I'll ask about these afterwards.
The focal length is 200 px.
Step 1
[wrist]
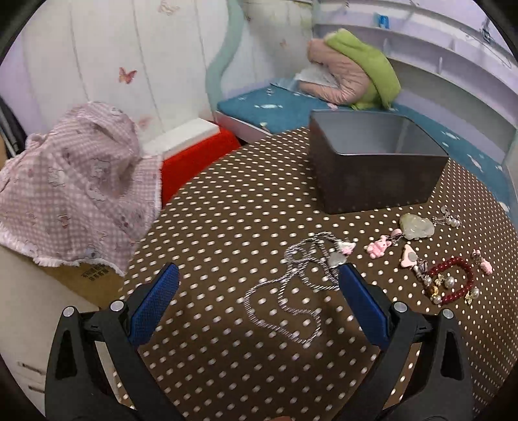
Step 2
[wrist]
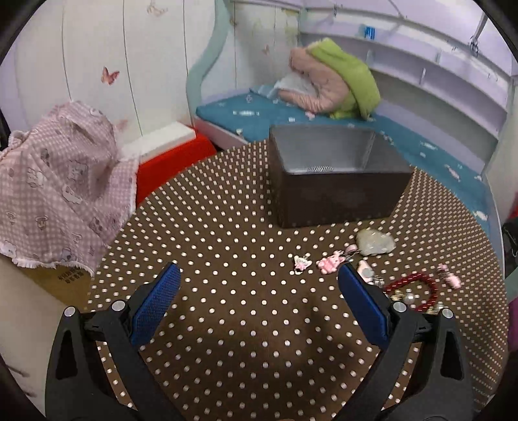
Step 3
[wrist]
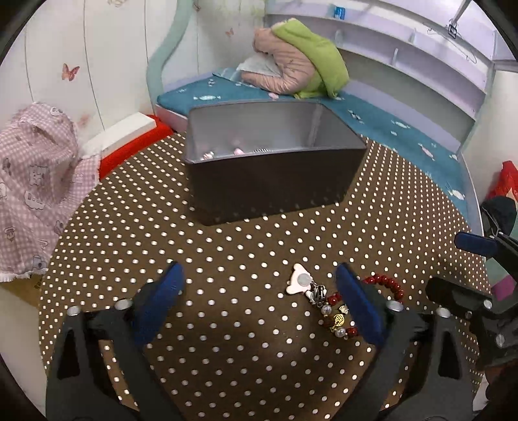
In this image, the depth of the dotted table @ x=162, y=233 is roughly six inches.
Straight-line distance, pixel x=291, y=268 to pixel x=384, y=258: four inches.
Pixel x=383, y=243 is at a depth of six inches.
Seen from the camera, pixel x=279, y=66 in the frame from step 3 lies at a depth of forty inches.
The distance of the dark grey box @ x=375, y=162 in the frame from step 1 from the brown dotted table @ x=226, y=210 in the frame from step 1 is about six inches.
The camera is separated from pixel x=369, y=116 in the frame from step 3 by forty-one inches.
